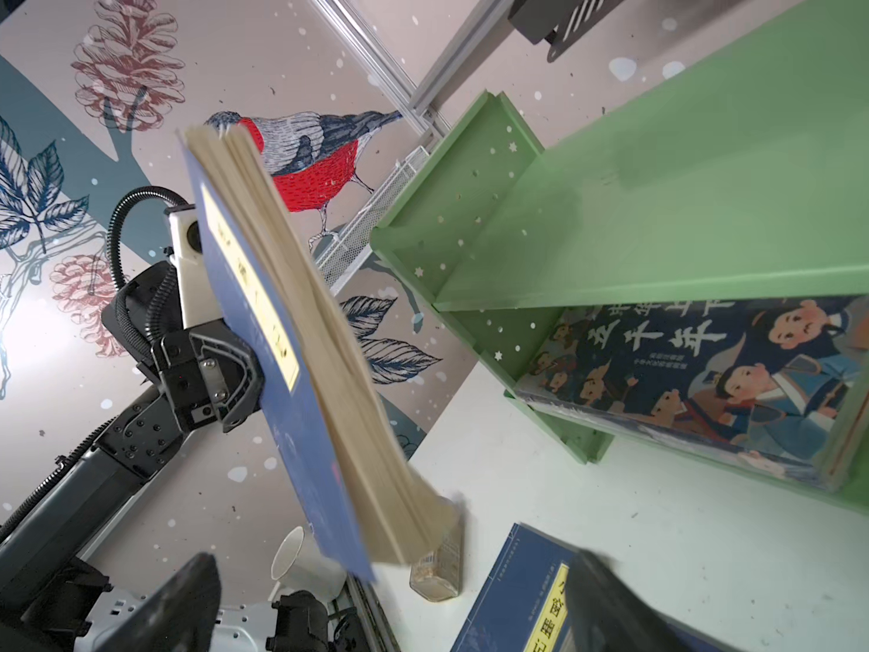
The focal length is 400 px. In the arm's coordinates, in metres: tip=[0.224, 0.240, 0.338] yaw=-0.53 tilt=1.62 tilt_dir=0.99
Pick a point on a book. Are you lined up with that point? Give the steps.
Book: pixel (752, 384)
Where the gripper would land if lowered vertically: below the picture
Gap right in the picture ≈ 0.137 m
Gap up in the picture ≈ 0.137 m
Picture right, in the arm's axes = (cos(yaw), sin(yaw)) = (cos(-0.53), sin(-0.53)) = (0.863, -0.506)
Picture up, in the arm's axes = (-sin(yaw), cos(yaw)) = (0.506, 0.863)
Move = gap right · picture right + gap up · picture up = 0.137 · (0.863, -0.506) + 0.137 · (0.506, 0.863) = (0.188, 0.049) m
Target = tip + move = (0.224, 0.240) + (0.188, 0.049) = (0.412, 0.289) m
Distance to move = √(0.188² + 0.049²) = 0.194 m
Lined up (within 0.02 m)? 0.194 ≥ 0.02, so no
